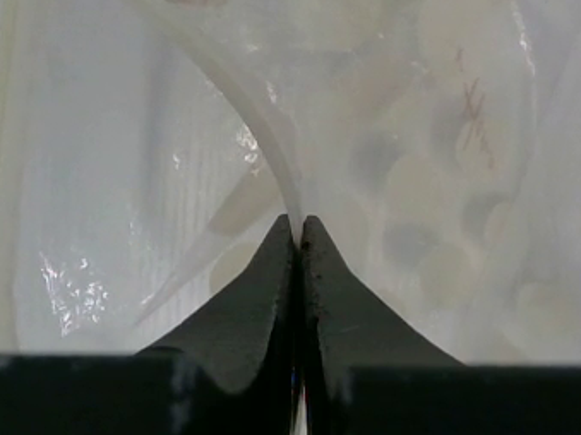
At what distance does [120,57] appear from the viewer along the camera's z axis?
1.112 feet

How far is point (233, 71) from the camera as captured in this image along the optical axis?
338 mm

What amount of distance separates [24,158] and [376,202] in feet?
0.604

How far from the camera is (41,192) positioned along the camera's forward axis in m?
0.343

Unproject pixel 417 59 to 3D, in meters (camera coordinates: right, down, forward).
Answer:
(0.063, -0.083, 0.336)

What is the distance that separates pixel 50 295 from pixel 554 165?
0.276 meters

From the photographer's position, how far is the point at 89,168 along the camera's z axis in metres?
0.348

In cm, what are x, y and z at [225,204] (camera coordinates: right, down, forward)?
(-3.7, -0.8, 34.5)

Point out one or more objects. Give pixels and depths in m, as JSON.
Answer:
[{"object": "zip-top bag", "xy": [480, 69], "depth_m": 0.338}, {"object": "zipper strip", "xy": [0, 122], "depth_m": 0.331}]

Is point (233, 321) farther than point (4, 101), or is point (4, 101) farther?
point (4, 101)

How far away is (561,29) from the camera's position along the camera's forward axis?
34.1cm

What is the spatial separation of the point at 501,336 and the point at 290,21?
7.87 inches

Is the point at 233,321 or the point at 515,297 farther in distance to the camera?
the point at 515,297

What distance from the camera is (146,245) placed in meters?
0.353

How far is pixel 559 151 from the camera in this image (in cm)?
34.6

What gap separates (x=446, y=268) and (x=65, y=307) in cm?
20.4

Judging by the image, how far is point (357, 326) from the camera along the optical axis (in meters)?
0.098
